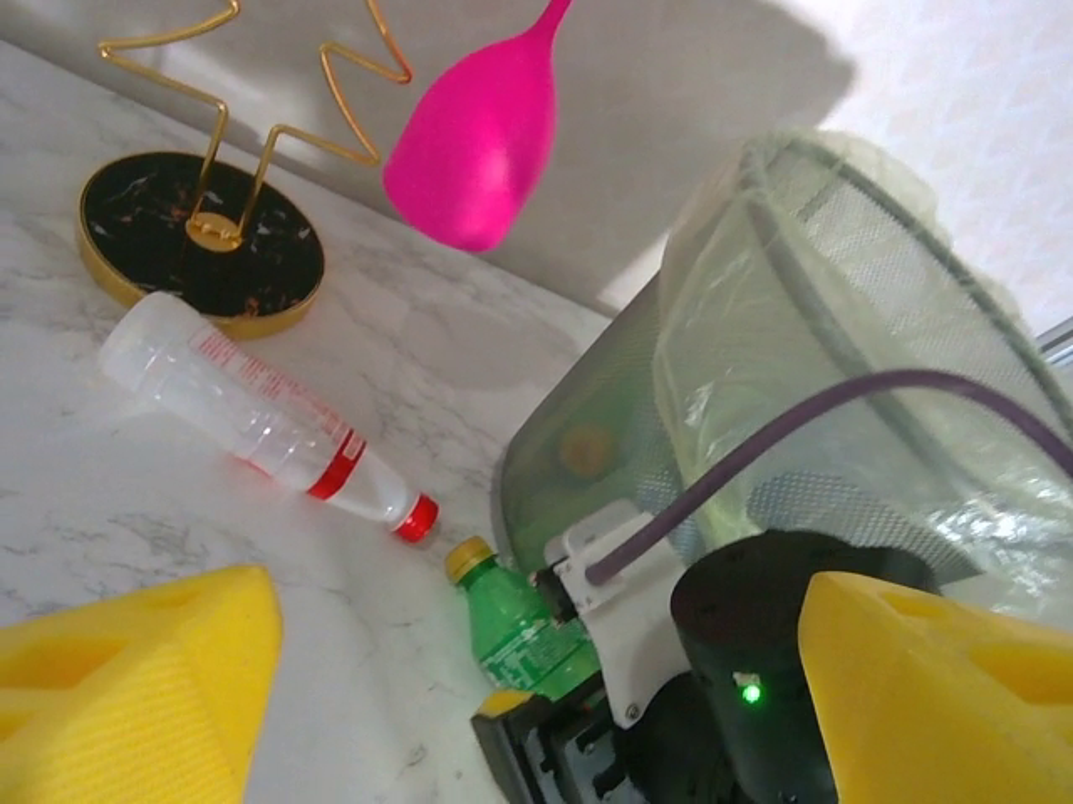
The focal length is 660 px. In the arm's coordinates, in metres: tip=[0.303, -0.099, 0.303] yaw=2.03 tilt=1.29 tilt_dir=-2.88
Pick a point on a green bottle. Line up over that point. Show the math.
Green bottle: at (522, 628)
Where the gripper would land: below the picture
Gap right in the picture ≈ 0.144 m
Gap up in the picture ≈ 0.107 m
Picture right, in the arm's axes = (cos(yaw), sin(yaw)) = (cos(2.03), sin(2.03)) = (-0.443, 0.896)
Picture up, in the arm's axes = (-sin(yaw), cos(yaw)) = (-0.896, -0.443)
Move = gap right × picture right + gap up × picture up = 0.144 × (-0.443, 0.896) + 0.107 × (-0.896, -0.443) = (-0.160, 0.082) m
New position = tip + move = (0.303, -0.099) + (-0.160, 0.082) = (0.143, -0.017) m
Distance to move = √((-0.160)² + 0.082²) = 0.180 m
Lined up to begin with (within 0.02 m)? 0.180 ≥ 0.02, so no
